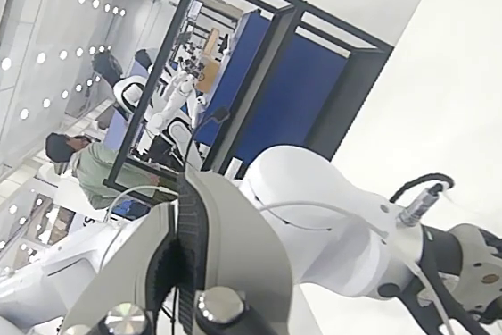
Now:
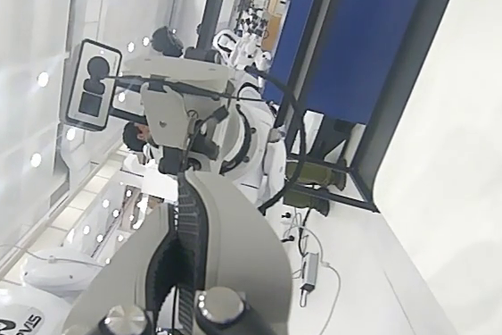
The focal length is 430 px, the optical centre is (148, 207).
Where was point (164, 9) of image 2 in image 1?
[102, 25]
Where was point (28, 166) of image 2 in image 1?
out of view
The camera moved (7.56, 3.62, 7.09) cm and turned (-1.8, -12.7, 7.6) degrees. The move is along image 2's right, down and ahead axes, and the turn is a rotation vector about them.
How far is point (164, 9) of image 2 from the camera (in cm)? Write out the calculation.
Same point in image 1: (102, 25)
Lens distortion: small
Without the rotation = (102, 25) rotated by (1.8, 12.7, -7.6) degrees = (173, 11)
Shift in x = 173 - 164 = 9 px, too small to triangulate
Depth: about 649.7 cm
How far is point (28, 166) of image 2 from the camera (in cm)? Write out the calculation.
Same point in image 1: out of view, so can't triangulate
Depth: about 626.9 cm
